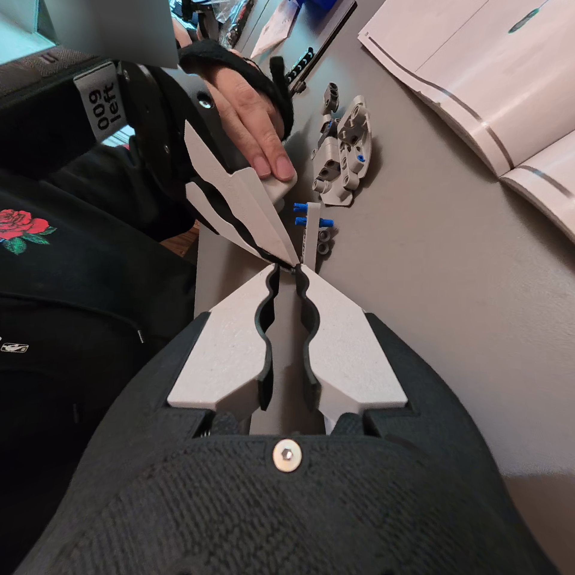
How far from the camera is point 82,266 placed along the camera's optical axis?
0.257 metres

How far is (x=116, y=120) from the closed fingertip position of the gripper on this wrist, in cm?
15.3

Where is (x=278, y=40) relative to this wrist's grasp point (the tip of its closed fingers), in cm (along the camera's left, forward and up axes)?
(1.3, 19.0, 33.6)

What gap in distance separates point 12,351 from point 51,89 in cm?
20.4

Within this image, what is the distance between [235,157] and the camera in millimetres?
134

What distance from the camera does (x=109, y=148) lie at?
0.342 m

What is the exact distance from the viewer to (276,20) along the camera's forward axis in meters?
0.366

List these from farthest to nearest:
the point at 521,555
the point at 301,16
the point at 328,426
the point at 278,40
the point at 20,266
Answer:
the point at 278,40 → the point at 301,16 → the point at 20,266 → the point at 328,426 → the point at 521,555

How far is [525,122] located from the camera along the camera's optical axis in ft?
0.281

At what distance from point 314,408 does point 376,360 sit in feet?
0.082

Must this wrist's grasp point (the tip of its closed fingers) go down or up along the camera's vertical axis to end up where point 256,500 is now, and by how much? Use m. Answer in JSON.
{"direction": "down", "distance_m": 0.053}

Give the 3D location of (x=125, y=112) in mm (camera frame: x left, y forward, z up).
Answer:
(112, 167, 121)

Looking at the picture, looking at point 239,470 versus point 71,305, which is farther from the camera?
point 71,305

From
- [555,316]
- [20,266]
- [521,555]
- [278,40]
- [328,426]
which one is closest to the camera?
[521,555]

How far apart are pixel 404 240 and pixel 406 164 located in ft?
0.151

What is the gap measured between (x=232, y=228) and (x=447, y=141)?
0.421 feet

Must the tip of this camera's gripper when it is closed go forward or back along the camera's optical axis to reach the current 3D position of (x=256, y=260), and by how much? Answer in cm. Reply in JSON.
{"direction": "forward", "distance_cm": 7.1}

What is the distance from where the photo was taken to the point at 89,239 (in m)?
0.280

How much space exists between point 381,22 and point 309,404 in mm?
263

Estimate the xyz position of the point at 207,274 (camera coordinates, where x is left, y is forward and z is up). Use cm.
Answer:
(10.2, 30.7, 1.7)

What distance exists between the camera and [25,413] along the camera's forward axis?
7.65 inches

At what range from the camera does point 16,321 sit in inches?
8.20

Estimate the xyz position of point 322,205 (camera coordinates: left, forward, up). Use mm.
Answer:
(-26, 176, 60)

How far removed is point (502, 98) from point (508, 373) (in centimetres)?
9.9

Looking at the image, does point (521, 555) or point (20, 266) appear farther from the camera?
point (20, 266)

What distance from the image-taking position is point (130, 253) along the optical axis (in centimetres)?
30.8

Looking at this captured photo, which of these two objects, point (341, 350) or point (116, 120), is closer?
point (341, 350)
